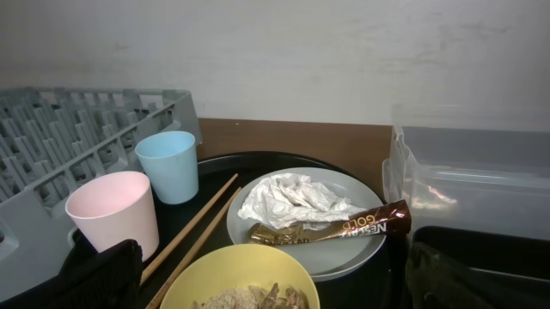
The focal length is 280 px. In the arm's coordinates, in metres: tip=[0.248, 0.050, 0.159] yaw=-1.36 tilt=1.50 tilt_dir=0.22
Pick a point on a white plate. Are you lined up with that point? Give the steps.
White plate: at (331, 257)
Spot straight below the gripper: below the picture
Offset right in the picture ~ 0.052 m
Offset up in the picture ~ 0.138 m
Picture right, in the arm's axes = (cos(yaw), sin(yaw)) = (cos(-1.36), sin(-1.36)) = (0.209, -0.978)
Picture up, in the arm's axes = (-sin(yaw), cos(yaw)) = (0.978, 0.209)
Move = offset right * picture right + offset up * picture up = 0.052 * (0.209, -0.978) + 0.138 * (0.978, 0.209) = (0.146, -0.022) m
New position = tip + move = (0.248, 0.050) + (0.146, -0.022) = (0.394, 0.028) m
Distance to move = sqrt(0.146**2 + (-0.022)**2) = 0.148 m
Lined up (within 0.02 m)? 0.148 >= 0.02, so no
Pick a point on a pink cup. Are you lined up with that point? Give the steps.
Pink cup: at (126, 217)
Spot straight below the gripper: below the picture
Offset right in the picture ~ -0.140 m
Offset up in the picture ~ 0.127 m
Picture right, in the arm's axes = (cos(yaw), sin(yaw)) = (cos(-1.36), sin(-1.36)) = (0.209, -0.978)
Picture up, in the arm's axes = (-sin(yaw), cos(yaw)) = (0.978, 0.209)
Move = offset right * picture right + offset up * picture up = -0.140 * (0.209, -0.978) + 0.127 * (0.978, 0.209) = (0.095, 0.163) m
New position = tip + move = (0.248, 0.050) + (0.095, 0.163) = (0.343, 0.213) m
Distance to move = sqrt(0.095**2 + 0.163**2) = 0.189 m
Lined up (within 0.02 m)? 0.189 >= 0.02, so no
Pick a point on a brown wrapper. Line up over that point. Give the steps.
Brown wrapper: at (387, 219)
Spot straight below the gripper: below the picture
Offset right in the picture ~ 0.105 m
Offset up in the picture ~ 0.142 m
Picture right, in the arm's axes = (cos(yaw), sin(yaw)) = (cos(-1.36), sin(-1.36)) = (0.209, -0.978)
Picture up, in the arm's axes = (-sin(yaw), cos(yaw)) = (0.978, 0.209)
Move = offset right * picture right + offset up * picture up = 0.105 * (0.209, -0.978) + 0.142 * (0.978, 0.209) = (0.161, -0.073) m
New position = tip + move = (0.248, 0.050) + (0.161, -0.073) = (0.409, -0.023) m
Distance to move = sqrt(0.161**2 + (-0.073)**2) = 0.177 m
Already lined up (within 0.02 m)? 0.177 >= 0.02, so no
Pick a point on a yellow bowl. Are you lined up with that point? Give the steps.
Yellow bowl: at (241, 265)
Spot straight below the gripper: below the picture
Offset right in the picture ~ -0.036 m
Offset up in the picture ~ 0.107 m
Picture right, in the arm's axes = (cos(yaw), sin(yaw)) = (cos(-1.36), sin(-1.36)) = (0.209, -0.978)
Picture up, in the arm's axes = (-sin(yaw), cos(yaw)) = (0.978, 0.209)
Move = offset right * picture right + offset up * picture up = -0.036 * (0.209, -0.978) + 0.107 * (0.978, 0.209) = (0.097, 0.058) m
New position = tip + move = (0.248, 0.050) + (0.097, 0.058) = (0.345, 0.108) m
Distance to move = sqrt(0.097**2 + 0.058**2) = 0.113 m
Lined up (within 0.02 m)? 0.113 >= 0.02, so no
